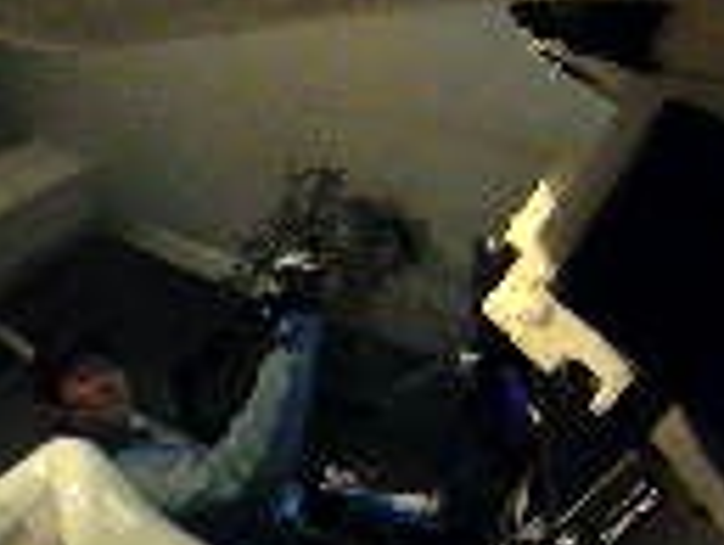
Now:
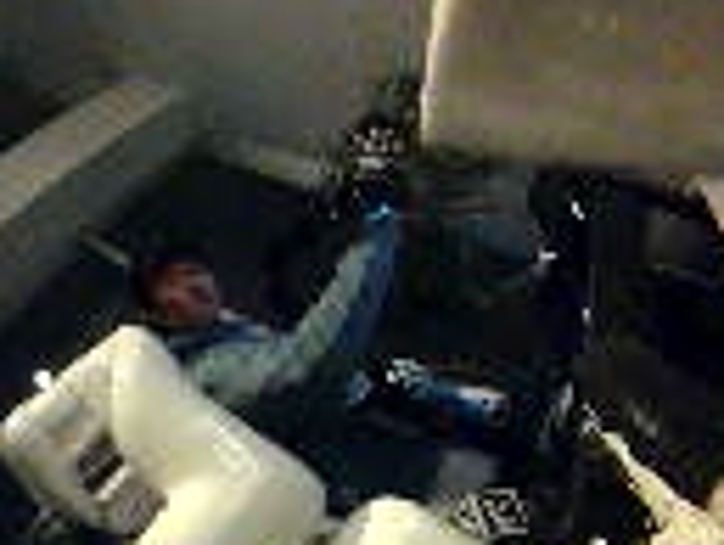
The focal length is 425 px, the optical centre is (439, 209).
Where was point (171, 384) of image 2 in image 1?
[131, 509]
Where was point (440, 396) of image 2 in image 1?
[376, 504]
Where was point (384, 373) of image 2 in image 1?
[317, 483]
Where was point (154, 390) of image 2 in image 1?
[112, 514]
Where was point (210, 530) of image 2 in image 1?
out of view
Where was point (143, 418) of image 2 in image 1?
out of view
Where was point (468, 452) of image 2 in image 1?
out of view
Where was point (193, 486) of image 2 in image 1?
out of view
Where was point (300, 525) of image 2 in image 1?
out of view
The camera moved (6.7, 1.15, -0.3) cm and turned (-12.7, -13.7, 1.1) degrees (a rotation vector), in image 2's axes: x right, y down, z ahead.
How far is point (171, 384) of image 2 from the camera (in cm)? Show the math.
Match in image 1: (131, 509)
Lens distortion: too large to triangulate
Estimated depth ≈ 27.6 cm
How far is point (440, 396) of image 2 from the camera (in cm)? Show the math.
Match in image 1: (376, 504)
Lens distortion: too large to triangulate
Estimated depth ≈ 74.5 cm
